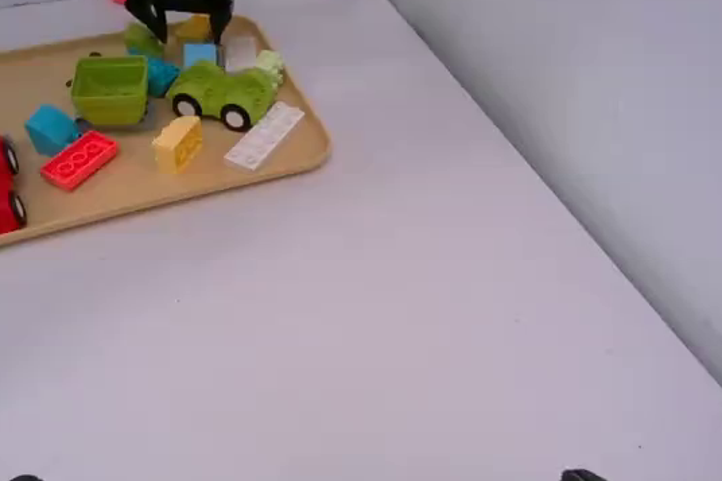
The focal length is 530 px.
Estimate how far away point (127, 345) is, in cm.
37.3
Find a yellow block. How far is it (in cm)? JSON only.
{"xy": [178, 142], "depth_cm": 44.9}
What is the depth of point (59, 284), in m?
0.40
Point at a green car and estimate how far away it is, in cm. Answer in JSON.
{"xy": [205, 90], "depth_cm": 50.1}
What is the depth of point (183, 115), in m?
0.51
